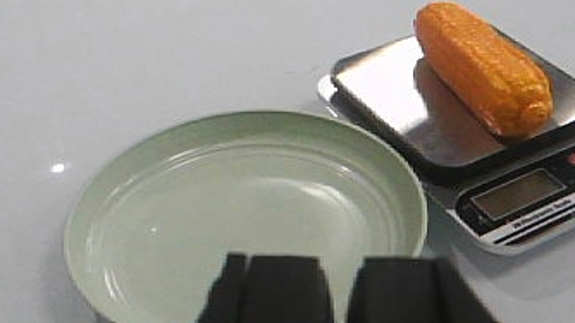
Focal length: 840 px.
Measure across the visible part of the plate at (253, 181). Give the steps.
Real size: about 19.5 cm
Edge pixels: (66, 245), (423, 203)
Size in pixels = sqrt((423 - 66)^2 + (245 - 203)^2) = 359 px
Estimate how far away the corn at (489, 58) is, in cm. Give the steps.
Real size: about 4.7 cm
Edge pixels: (455, 93), (509, 39)
Size in pixels = sqrt((509 - 455)^2 + (93 - 39)^2) = 76 px
Depth = focal length * real size / size in pixels = 840 * 4.7 / 76 = 51.9 cm
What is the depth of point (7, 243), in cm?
49.4
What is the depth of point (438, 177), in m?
0.489
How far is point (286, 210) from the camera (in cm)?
50.2
